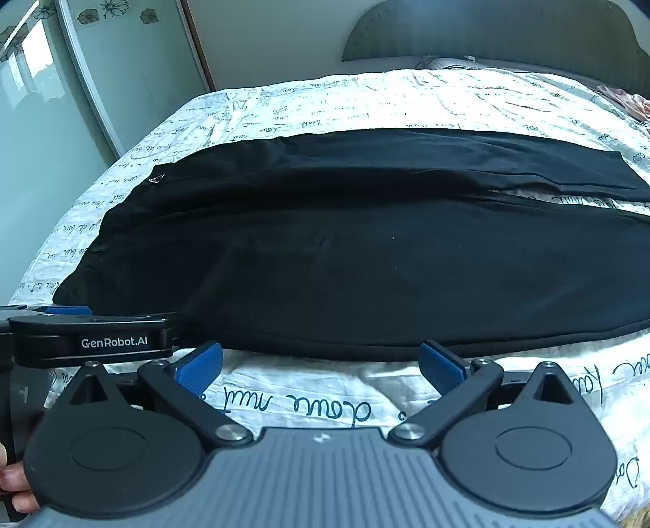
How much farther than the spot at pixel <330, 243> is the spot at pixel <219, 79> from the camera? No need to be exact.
110 centimetres

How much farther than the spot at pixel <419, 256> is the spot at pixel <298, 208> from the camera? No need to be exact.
7 centimetres

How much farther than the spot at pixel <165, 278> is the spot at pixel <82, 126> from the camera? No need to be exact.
44 centimetres

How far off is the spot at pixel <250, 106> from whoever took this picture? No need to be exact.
62 centimetres

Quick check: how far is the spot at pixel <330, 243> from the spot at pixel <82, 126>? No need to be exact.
105 centimetres

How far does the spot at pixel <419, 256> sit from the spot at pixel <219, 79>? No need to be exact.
167 centimetres

